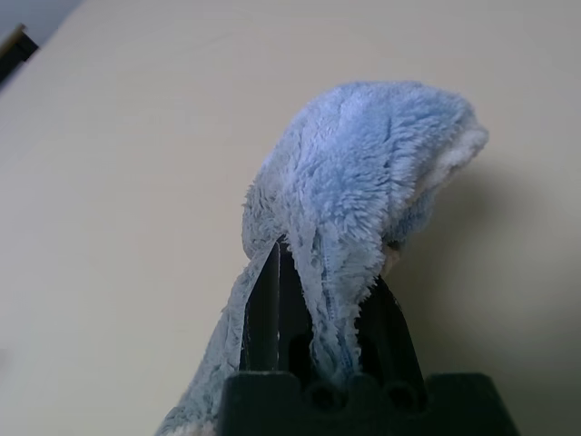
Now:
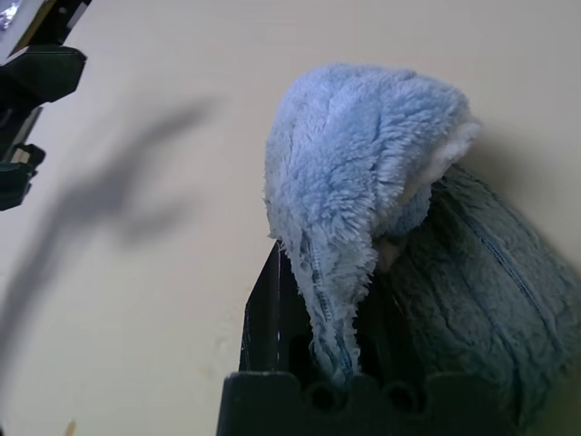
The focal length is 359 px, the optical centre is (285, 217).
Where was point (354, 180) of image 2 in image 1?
moved
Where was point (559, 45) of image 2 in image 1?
hidden
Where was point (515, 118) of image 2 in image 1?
hidden
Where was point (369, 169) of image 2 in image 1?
moved
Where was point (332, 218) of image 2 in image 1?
moved
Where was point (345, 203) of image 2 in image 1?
moved
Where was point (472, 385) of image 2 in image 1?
on the gripper
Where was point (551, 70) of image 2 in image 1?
hidden
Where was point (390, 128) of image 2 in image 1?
moved
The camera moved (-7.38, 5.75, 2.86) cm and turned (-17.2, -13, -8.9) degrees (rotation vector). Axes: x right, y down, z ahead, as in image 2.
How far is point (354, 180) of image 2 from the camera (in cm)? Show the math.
Same point in image 1: it moved, so can't triangulate
Depth by eye: about 8.1 cm
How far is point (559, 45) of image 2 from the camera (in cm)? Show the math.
Same point in image 1: hidden, so can't triangulate
Depth by eye: about 13.2 cm
